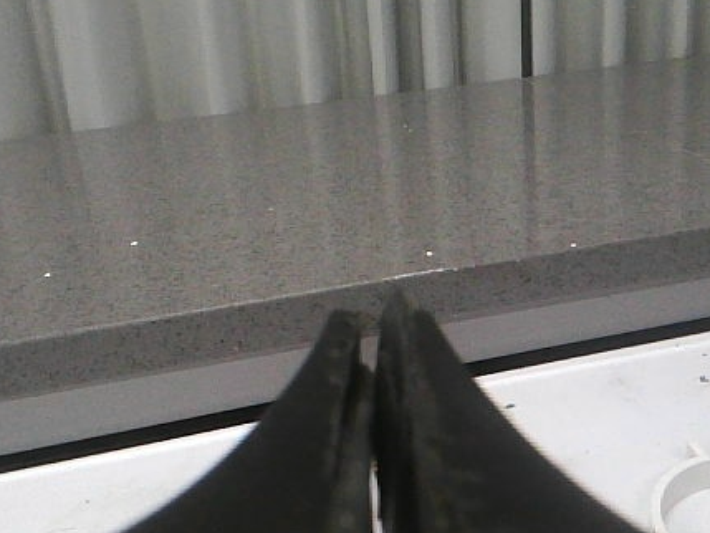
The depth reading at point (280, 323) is 596 millimeters.
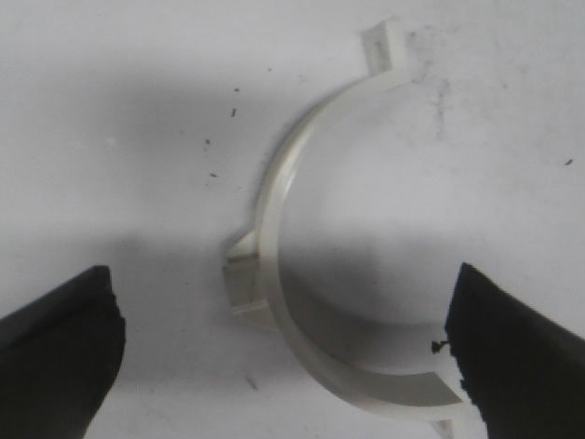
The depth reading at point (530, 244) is 182 millimeters.
